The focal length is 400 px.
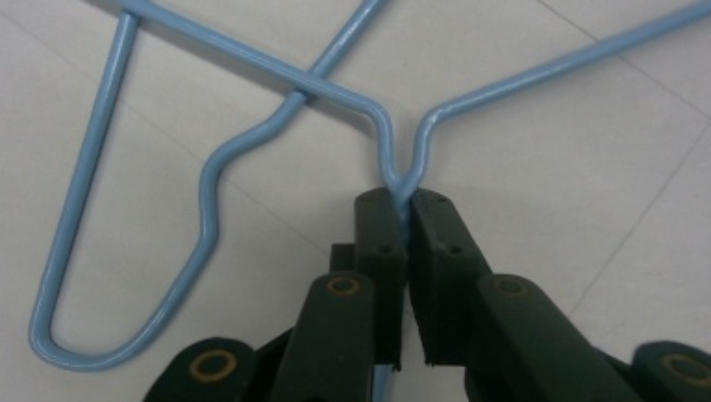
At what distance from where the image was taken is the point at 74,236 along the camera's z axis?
0.372 ft

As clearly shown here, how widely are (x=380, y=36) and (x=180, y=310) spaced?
0.309 ft

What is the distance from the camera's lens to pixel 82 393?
0.369 feet

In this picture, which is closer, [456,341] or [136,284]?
[456,341]

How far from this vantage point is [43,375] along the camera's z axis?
113 mm

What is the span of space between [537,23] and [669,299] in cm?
8.4

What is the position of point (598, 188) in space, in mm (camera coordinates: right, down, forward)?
(67, -4, 109)

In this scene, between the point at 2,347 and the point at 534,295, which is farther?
the point at 2,347

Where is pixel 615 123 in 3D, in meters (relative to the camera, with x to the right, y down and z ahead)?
(0.072, -0.022, 0.109)

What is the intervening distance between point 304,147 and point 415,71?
3.7 centimetres

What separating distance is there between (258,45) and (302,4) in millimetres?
17

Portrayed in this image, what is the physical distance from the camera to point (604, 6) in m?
0.110

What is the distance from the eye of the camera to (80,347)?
113 mm

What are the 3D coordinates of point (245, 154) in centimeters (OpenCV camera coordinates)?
(-3.0, -1.3, 11.2)

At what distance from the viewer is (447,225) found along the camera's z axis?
8.0cm

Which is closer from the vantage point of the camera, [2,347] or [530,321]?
[530,321]

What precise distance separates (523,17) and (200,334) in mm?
125

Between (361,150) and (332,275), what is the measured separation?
0.157ft

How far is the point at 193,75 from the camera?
4.47 inches

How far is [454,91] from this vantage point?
0.111 meters

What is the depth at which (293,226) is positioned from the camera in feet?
0.366
